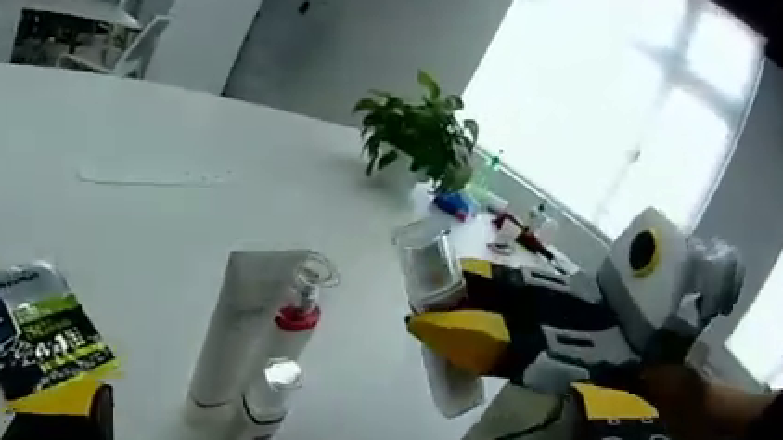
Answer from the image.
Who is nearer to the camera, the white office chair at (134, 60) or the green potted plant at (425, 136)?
The green potted plant.
